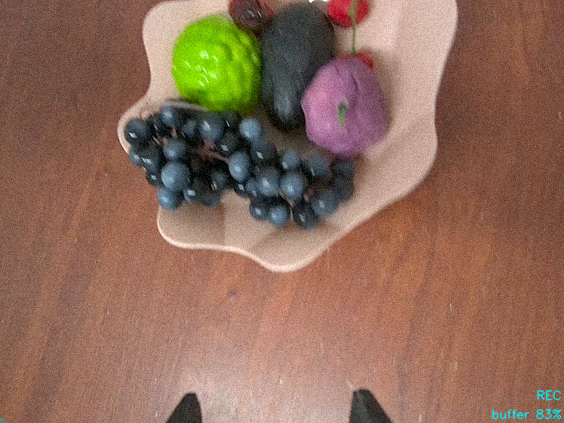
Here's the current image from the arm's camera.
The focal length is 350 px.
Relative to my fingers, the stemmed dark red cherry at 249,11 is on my left.
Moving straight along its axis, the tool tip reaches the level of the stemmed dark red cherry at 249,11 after 9 in.
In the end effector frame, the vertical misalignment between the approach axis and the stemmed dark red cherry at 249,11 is 4 in up.
